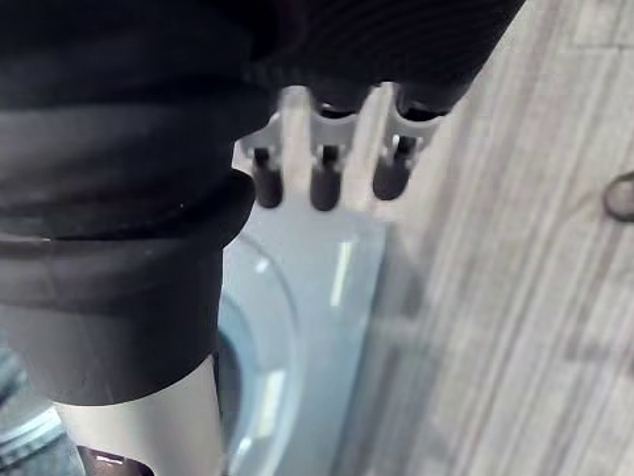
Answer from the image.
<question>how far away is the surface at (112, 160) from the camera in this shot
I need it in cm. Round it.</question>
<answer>Roughly 5 cm</answer>
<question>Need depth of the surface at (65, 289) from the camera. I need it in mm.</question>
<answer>Roughly 52 mm</answer>
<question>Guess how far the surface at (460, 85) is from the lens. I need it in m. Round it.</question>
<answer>Roughly 0.10 m</answer>
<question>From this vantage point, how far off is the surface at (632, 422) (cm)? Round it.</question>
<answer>Roughly 48 cm</answer>
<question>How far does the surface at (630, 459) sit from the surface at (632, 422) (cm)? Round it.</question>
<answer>Roughly 5 cm</answer>
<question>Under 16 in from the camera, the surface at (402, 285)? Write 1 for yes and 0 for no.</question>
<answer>0</answer>
